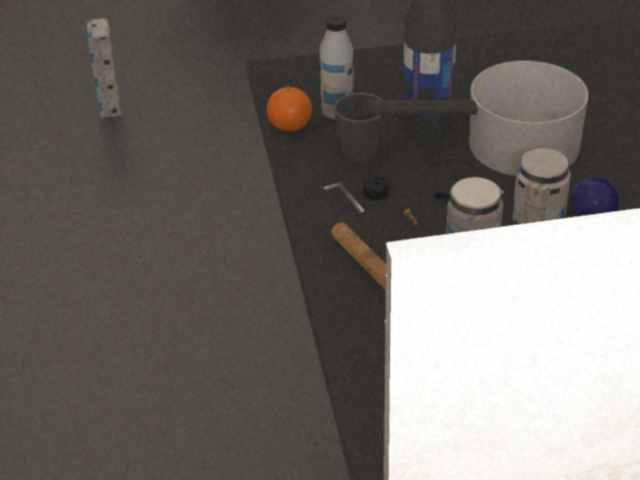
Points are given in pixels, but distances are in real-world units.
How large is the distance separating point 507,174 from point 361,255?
0.987 ft

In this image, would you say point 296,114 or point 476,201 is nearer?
point 476,201

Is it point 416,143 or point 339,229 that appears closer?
point 339,229

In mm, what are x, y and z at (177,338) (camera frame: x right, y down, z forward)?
(-287, 199, 2514)

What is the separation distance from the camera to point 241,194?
2881 mm

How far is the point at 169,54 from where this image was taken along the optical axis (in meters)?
3.38

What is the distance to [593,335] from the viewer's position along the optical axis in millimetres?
1002

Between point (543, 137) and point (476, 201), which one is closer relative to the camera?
point (476, 201)

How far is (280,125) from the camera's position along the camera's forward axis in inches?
75.06

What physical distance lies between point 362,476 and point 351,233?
1.322 ft

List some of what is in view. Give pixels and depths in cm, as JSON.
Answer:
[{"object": "jar", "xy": [541, 187], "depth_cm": 166.8}, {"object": "gear", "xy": [376, 188], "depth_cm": 178.4}]

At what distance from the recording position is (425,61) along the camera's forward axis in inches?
71.72

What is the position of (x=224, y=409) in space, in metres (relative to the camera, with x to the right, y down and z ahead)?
(-0.181, 0.321, 2.360)

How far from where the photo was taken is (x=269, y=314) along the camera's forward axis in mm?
2562

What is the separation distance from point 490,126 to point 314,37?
1.69 metres

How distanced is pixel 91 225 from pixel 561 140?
52.42 inches

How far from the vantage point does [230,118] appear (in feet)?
10.26

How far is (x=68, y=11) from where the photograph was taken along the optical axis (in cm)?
357.4
